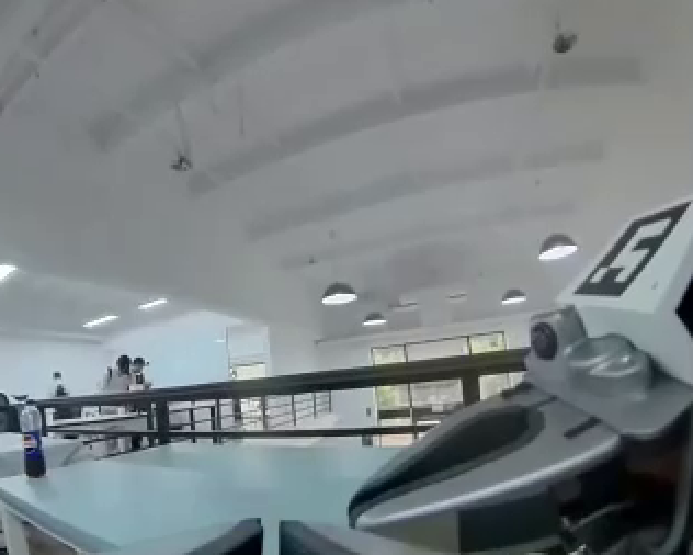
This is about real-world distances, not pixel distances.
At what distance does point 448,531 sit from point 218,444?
1.356 metres

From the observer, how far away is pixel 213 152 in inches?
147.33

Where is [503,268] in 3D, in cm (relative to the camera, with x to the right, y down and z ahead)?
(302.3, -24.3, 646.1)

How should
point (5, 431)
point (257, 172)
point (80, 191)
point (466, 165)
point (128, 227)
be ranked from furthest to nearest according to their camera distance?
point (466, 165) → point (257, 172) → point (128, 227) → point (80, 191) → point (5, 431)

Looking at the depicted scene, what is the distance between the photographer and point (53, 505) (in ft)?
1.234

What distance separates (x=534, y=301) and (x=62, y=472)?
24.983ft

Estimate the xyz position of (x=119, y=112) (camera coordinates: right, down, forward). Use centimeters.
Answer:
(-204.0, -171.8, 264.9)

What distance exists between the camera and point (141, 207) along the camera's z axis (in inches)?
137.01

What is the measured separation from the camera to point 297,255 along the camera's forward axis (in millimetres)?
6236

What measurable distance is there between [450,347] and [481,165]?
3519mm

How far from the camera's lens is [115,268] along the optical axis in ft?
9.824

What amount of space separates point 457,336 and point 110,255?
6.175 metres

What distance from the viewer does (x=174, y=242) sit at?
12.920 feet

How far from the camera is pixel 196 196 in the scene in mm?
4329

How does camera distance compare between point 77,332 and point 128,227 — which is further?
point 77,332

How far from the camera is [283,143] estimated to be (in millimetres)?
3912

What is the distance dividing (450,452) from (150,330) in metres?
6.170

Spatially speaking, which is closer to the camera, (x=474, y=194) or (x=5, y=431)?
(x=5, y=431)

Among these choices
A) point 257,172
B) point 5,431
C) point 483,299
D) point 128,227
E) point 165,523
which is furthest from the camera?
point 483,299

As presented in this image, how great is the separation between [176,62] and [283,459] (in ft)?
10.204

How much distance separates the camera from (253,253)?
5743 mm

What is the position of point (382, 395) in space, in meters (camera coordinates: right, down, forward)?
(0.782, 2.302, 6.334)

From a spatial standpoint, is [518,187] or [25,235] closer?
[25,235]
